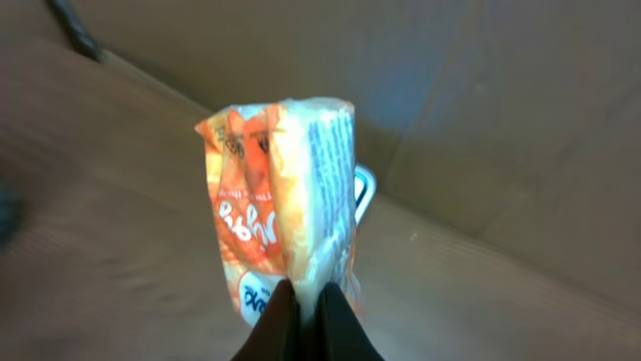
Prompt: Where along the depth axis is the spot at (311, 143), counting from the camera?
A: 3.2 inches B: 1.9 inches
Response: A

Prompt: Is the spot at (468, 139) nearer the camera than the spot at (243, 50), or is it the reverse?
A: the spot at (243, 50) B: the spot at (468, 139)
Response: B

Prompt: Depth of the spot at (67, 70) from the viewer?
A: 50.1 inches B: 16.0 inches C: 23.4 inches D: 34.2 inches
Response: C

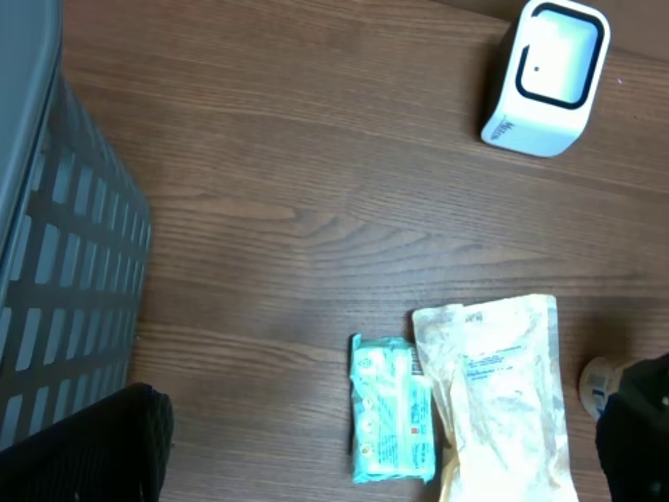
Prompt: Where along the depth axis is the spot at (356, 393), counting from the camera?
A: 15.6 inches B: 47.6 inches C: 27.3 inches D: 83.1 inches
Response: A

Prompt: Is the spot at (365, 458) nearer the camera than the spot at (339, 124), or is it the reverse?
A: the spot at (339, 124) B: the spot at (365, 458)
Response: B

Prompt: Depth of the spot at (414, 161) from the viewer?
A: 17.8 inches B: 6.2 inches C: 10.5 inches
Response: A

